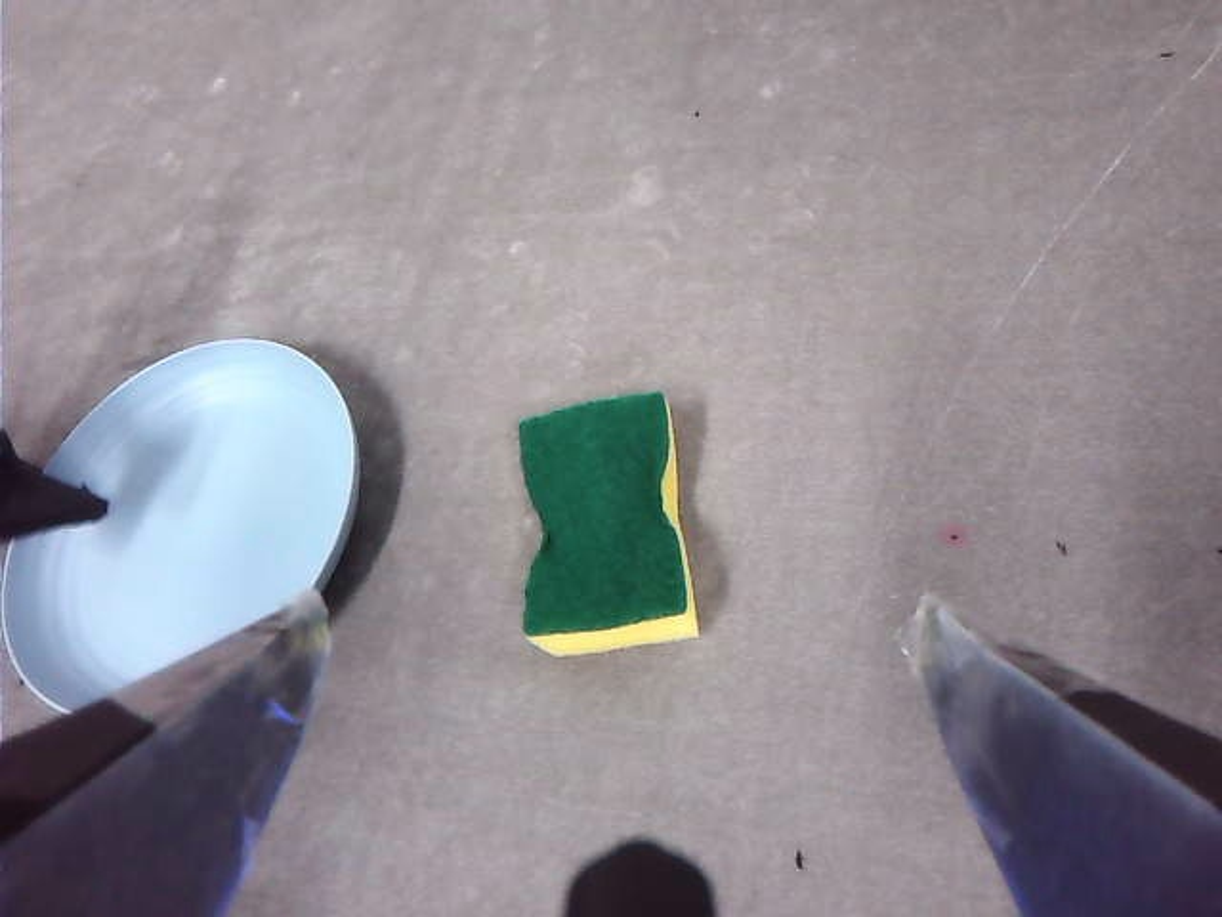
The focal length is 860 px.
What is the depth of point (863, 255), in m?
0.40
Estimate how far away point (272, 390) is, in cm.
45.9
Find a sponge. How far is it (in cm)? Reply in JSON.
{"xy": [606, 522], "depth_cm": 34.5}
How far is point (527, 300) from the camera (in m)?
0.45
